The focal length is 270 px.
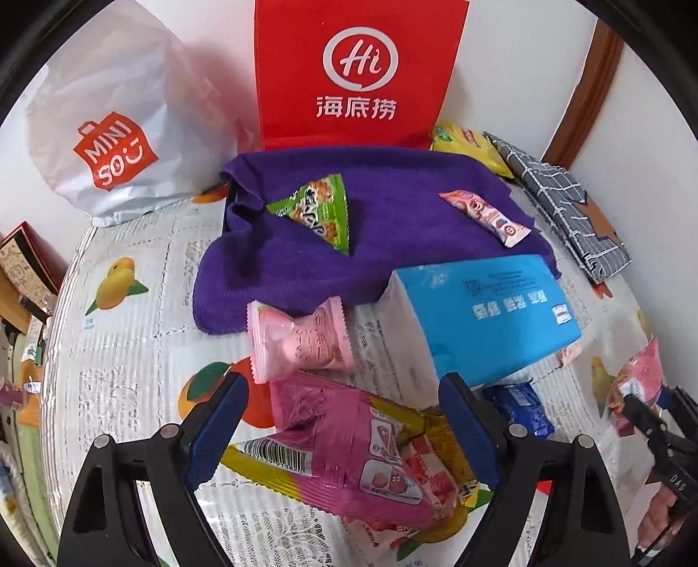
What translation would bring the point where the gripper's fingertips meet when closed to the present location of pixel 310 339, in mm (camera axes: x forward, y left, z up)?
(42, 22, 11)

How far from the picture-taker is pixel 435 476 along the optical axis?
0.13 metres

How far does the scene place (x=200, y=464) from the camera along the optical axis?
0.06m

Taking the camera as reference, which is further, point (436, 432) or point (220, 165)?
point (220, 165)

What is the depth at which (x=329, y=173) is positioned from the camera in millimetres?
305

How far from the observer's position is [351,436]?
0.338 feet

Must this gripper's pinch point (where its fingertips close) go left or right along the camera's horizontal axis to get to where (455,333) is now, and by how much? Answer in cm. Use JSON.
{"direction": "right", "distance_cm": 6.3}

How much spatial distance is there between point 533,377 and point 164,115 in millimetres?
425

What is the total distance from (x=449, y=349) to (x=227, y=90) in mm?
414

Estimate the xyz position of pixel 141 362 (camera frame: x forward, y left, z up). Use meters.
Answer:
(0.169, 0.165, -0.048)

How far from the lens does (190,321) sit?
194mm

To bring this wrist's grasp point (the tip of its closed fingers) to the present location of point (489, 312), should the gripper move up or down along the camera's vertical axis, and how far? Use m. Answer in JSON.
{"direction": "up", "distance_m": 0.029}

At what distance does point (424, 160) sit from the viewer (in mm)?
319

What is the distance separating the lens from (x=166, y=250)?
0.753 feet

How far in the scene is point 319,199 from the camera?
209 mm

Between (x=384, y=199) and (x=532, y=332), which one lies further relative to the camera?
(x=384, y=199)

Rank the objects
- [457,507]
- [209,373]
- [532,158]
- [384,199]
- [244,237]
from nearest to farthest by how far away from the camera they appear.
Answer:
1. [457,507]
2. [209,373]
3. [244,237]
4. [384,199]
5. [532,158]

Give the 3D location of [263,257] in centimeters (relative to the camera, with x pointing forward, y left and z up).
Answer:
(23.0, 7.2, 4.1)

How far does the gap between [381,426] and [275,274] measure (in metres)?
0.15

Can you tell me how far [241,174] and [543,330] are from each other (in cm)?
31.6

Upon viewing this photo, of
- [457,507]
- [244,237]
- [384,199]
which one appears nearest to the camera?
[457,507]

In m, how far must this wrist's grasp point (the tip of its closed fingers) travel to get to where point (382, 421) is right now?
0.03

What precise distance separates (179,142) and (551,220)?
52.1 centimetres

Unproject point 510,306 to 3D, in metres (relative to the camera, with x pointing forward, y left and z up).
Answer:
(0.155, -0.111, -0.002)

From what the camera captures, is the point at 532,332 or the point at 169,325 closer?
the point at 532,332

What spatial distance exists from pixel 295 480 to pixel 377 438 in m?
0.04

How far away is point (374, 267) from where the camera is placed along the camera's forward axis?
0.763ft
